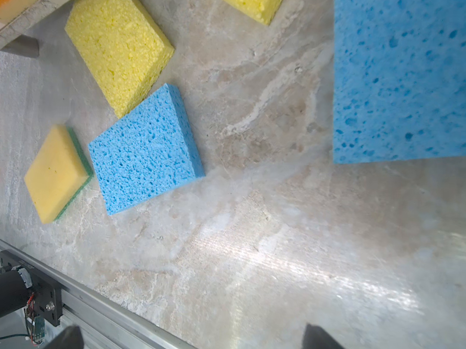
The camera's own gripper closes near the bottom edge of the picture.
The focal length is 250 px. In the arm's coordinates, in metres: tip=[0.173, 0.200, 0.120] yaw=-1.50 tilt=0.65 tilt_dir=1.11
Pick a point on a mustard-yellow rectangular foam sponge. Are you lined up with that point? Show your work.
Mustard-yellow rectangular foam sponge: at (126, 50)
Spot straight below the gripper: (281, 250)
Error right in the image ≈ -0.140 m
Error up in the image ≈ 0.153 m
Image right, in the arm's axes = (cos(yaw), sin(yaw)) = (cos(-1.50), sin(-1.50)) = (0.071, -0.997)
Image up, in the arm's axes = (-sin(yaw), cos(yaw)) = (0.997, 0.071)
Move = error right · image right + error up · image up = -0.140 · (0.071, -0.997) + 0.153 · (0.997, 0.071) = (0.143, 0.150) m
Target = tip + move = (0.173, 0.200) + (0.143, 0.150) = (0.316, 0.350) m
Distance to move = √(0.143² + 0.150²) = 0.207 m
Lined up (within 0.02 m)? 0.207 ≥ 0.02, so no
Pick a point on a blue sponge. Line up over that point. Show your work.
Blue sponge: at (143, 153)
Spot straight below the gripper: (281, 250)
Error right in the image ≈ -0.126 m
Error up in the image ≈ 0.067 m
Image right, in the arm's axes = (cos(yaw), sin(yaw)) = (cos(-1.50), sin(-1.50)) = (0.071, -0.997)
Image up, in the arm's axes = (-sin(yaw), cos(yaw)) = (0.997, 0.071)
Move = error right · image right + error up · image up = -0.126 · (0.071, -0.997) + 0.067 · (0.997, 0.071) = (0.058, 0.130) m
Target = tip + move = (0.173, 0.200) + (0.058, 0.130) = (0.231, 0.330) m
Distance to move = √(0.058² + 0.130²) = 0.142 m
Lined up already (within 0.02 m)? 0.142 ≥ 0.02, so no
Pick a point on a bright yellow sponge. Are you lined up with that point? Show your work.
Bright yellow sponge: at (59, 172)
Spot straight below the gripper: (281, 250)
Error right in the image ≈ -0.260 m
Error up in the image ≈ 0.047 m
Image right, in the arm's axes = (cos(yaw), sin(yaw)) = (cos(-1.50), sin(-1.50)) = (0.071, -0.997)
Image up, in the arm's axes = (-sin(yaw), cos(yaw)) = (0.997, 0.071)
Move = error right · image right + error up · image up = -0.260 · (0.071, -0.997) + 0.047 · (0.997, 0.071) = (0.028, 0.263) m
Target = tip + move = (0.173, 0.200) + (0.028, 0.263) = (0.201, 0.463) m
Distance to move = √(0.028² + 0.263²) = 0.264 m
Lined up (within 0.02 m)? 0.264 ≥ 0.02, so no
